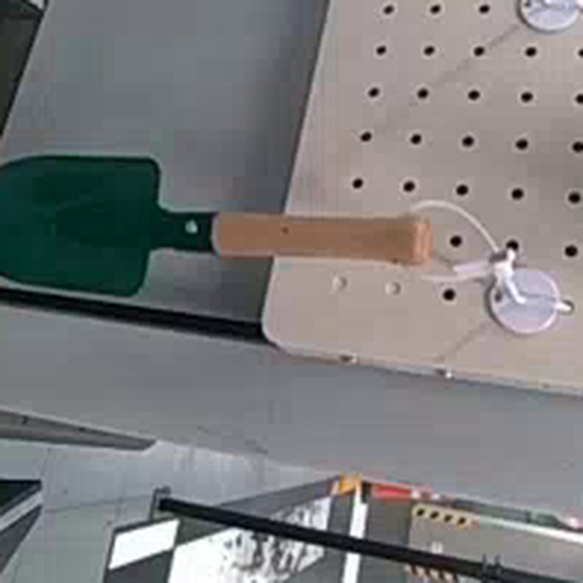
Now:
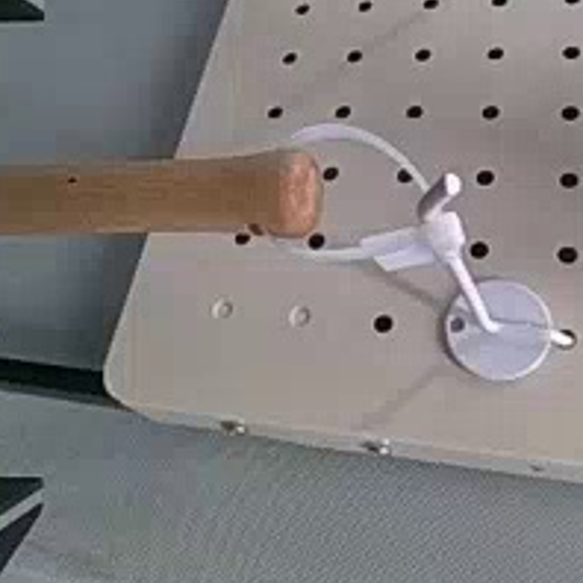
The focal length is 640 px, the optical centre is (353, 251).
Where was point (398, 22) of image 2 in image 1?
[455, 65]
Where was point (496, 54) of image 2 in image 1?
[527, 97]
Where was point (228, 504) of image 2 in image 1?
[341, 407]
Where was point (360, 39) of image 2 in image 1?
[427, 79]
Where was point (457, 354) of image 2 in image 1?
[498, 316]
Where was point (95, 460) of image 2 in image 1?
[246, 378]
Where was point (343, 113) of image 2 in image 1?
[415, 139]
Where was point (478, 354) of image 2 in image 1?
[511, 317]
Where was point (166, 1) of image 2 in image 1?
[259, 18]
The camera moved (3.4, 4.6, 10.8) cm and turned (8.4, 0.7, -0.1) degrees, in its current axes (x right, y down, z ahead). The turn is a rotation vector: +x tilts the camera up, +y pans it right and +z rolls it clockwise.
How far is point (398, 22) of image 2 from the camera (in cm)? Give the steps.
Same point in image 1: (455, 65)
Lens distortion: small
Corrected for the turn = (455, 65) rotated by (-8.4, -0.7, 0.1) degrees = (444, 164)
Parallax in y = 164 − 22 = 142 px
Pixels from centre = 164 − 251 = -87 px
Depth = (focal length × move down − pixels from centre × move ahead) ÷ parallax = (640 × 4.6 − (-87) × 10.8) ÷ 142 = (2944 − (-939.6)) ÷ 142 = 3883.6 ÷ 142 = 27.3 cm
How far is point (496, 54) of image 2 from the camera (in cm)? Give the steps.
Same point in image 1: (527, 97)
Lens distortion: small
Corrected for the turn = (527, 97) rotated by (-8.4, -0.7, 0.1) degrees = (515, 194)
Parallax in y = 194 − 54 = 140 px
Pixels from centre = 194 − 251 = -57 px
Depth = (focal length × move down − pixels from centre × move ahead) ÷ parallax = (640 × 4.6 − (-57) × 10.8) ÷ 140 = (2944 − (-615.6)) ÷ 140 = 3559.6 ÷ 140 = 25.4 cm
